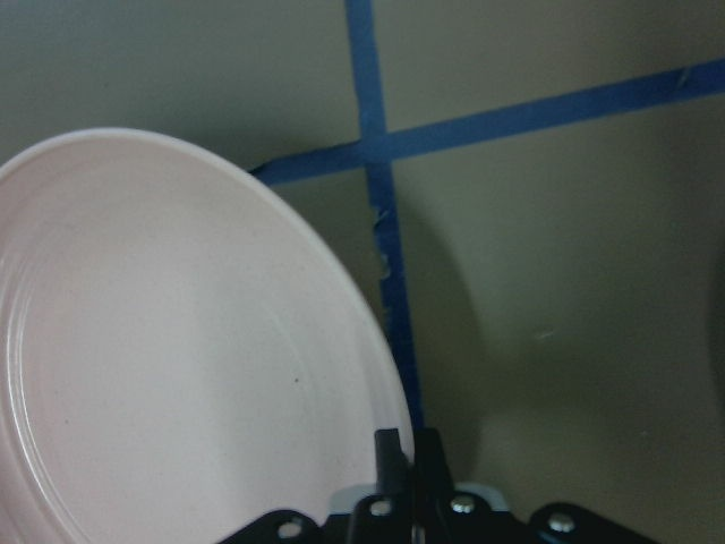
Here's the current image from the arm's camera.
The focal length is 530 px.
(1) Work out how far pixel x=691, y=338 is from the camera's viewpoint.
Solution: 17.3 centimetres
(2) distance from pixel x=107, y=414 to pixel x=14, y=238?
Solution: 7.8 centimetres
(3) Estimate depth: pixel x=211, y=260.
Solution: 18.6 centimetres
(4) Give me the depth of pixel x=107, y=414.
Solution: 21.6 centimetres
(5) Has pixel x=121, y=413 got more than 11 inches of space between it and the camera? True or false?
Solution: False
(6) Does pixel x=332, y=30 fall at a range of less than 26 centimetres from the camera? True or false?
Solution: True
